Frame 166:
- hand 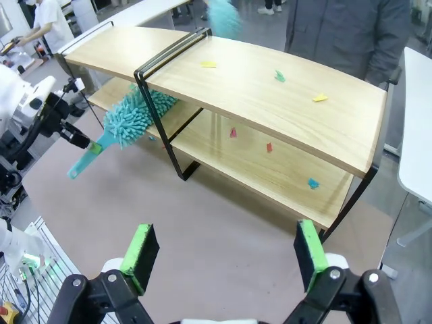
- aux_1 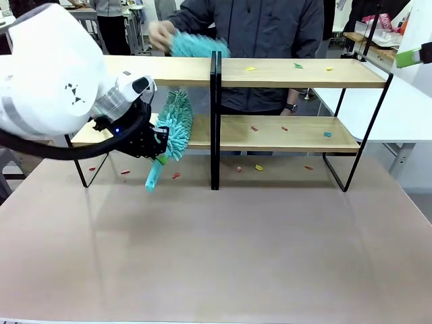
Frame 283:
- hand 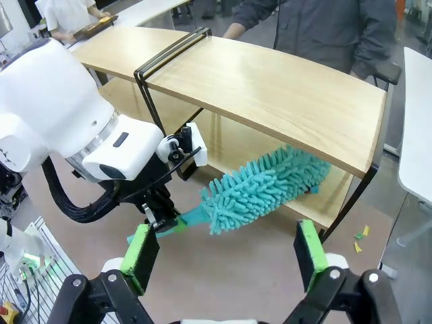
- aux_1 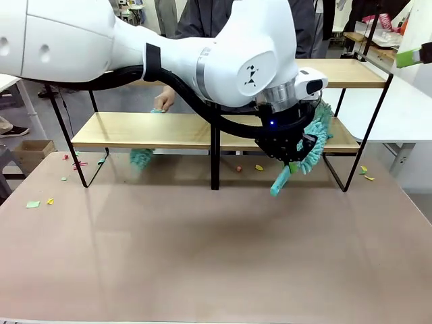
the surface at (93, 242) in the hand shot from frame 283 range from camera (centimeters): 60.8
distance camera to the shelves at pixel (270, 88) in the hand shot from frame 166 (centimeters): 37.0
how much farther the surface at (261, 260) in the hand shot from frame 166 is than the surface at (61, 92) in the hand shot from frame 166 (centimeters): 10.3
